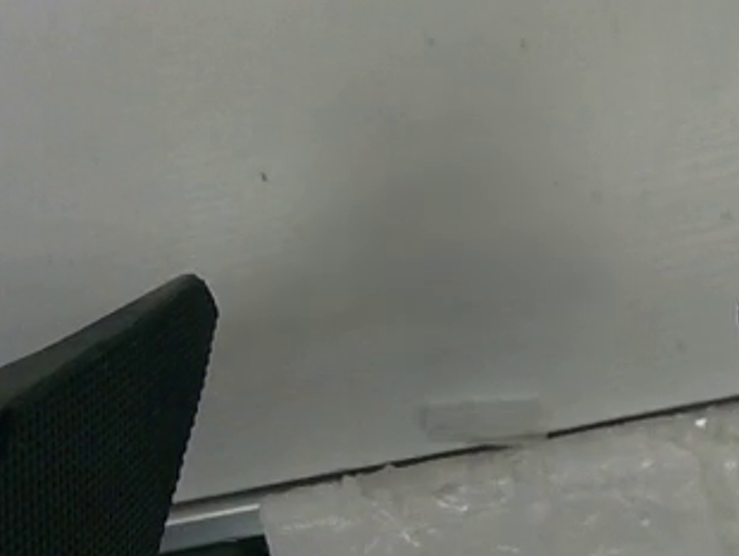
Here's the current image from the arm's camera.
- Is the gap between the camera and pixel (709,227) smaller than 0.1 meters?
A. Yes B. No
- B
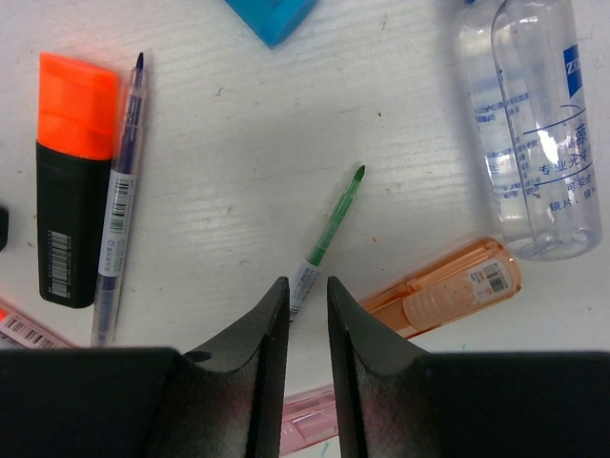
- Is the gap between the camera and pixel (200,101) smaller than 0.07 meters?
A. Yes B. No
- B
